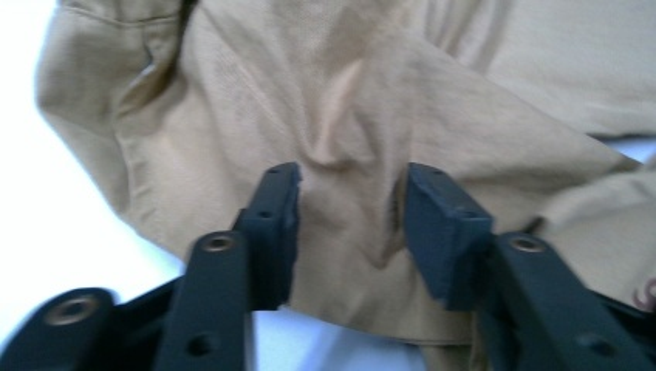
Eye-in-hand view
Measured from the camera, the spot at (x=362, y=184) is 4.8 inches away.
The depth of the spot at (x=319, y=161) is 4.9 inches.
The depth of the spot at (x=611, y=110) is 5.4 inches.
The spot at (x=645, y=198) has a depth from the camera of 4.6 inches.
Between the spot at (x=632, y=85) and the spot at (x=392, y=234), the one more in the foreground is the spot at (x=392, y=234).
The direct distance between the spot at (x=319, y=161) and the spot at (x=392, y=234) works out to 1.5 inches.
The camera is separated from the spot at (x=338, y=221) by 4.8 inches.
